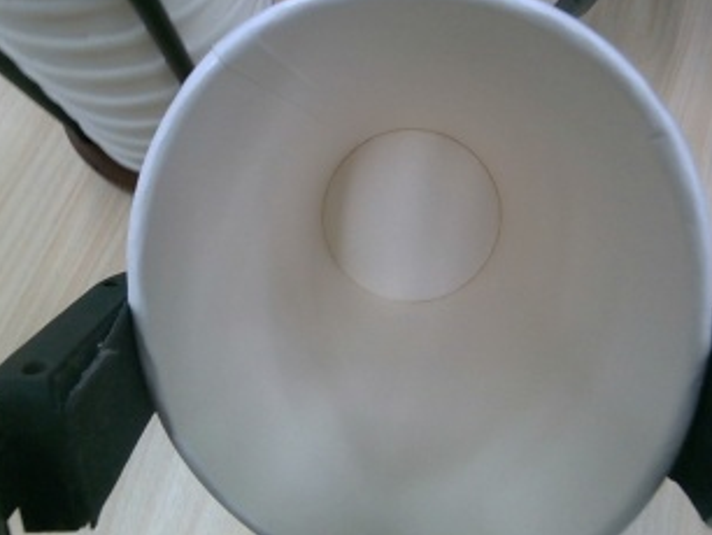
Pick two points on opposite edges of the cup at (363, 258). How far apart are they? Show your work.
True size ~ 8.1 cm
Edges: (129, 258), (710, 258)
Size in pixels = 710 - 129 = 581 px
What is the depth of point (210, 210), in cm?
8.7
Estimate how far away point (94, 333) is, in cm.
7.0
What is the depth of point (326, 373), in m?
0.103
